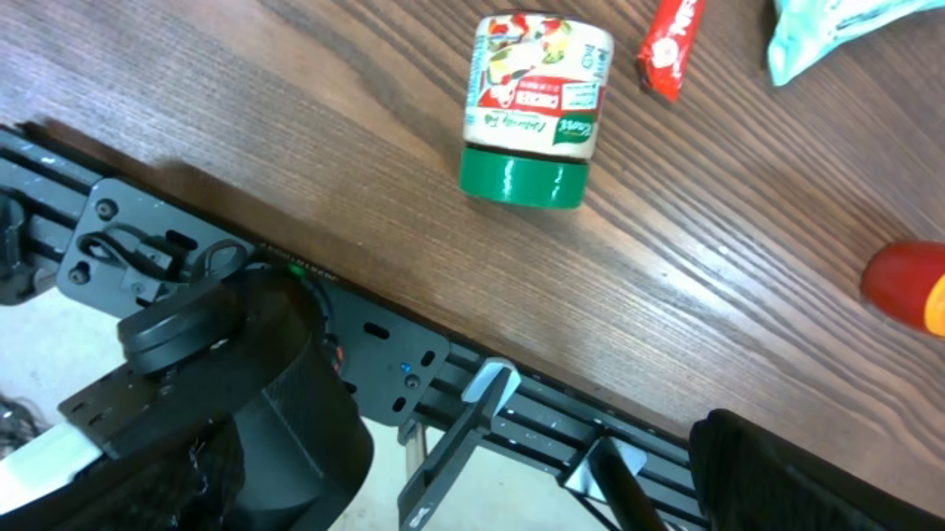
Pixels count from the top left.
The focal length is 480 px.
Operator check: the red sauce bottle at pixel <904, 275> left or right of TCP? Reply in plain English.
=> Right, no doubt.
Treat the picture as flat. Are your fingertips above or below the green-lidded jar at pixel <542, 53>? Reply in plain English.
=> In the picture, the fingertips are below the green-lidded jar at pixel <542, 53>.
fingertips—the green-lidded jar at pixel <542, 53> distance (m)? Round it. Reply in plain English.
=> 0.17 m from the fingertips.
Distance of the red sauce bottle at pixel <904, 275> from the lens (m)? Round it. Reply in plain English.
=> Around 0.32 m.
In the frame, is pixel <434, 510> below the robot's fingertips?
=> Yes.
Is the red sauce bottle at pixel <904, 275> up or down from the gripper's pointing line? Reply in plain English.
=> It's down.
